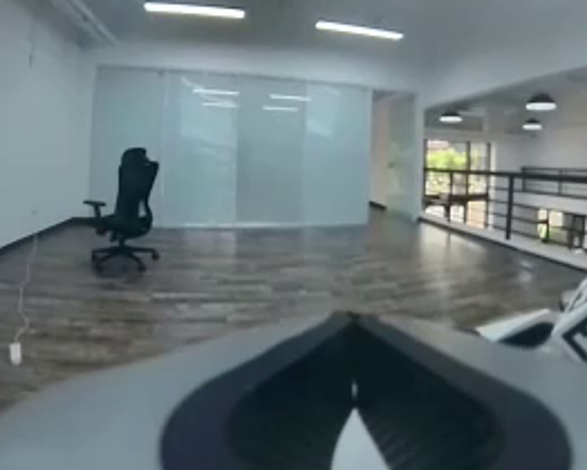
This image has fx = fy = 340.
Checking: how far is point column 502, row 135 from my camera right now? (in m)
4.62
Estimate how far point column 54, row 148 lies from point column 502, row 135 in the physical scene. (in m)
6.34
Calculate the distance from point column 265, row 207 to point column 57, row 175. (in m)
2.72
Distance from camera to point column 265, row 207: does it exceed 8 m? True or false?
false
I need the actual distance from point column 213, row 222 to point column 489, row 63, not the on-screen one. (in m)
4.24
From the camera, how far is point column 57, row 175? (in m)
3.78
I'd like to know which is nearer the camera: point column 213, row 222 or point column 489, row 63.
point column 489, row 63
